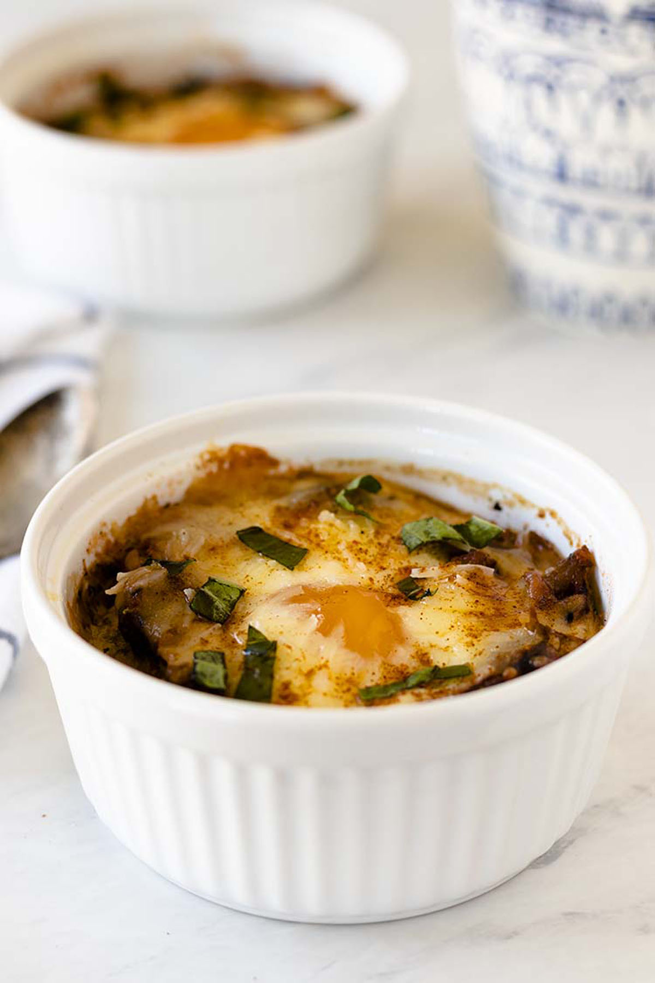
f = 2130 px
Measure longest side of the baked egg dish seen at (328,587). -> Approximately 91 mm
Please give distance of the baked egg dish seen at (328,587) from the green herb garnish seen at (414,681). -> Approximately 29 mm
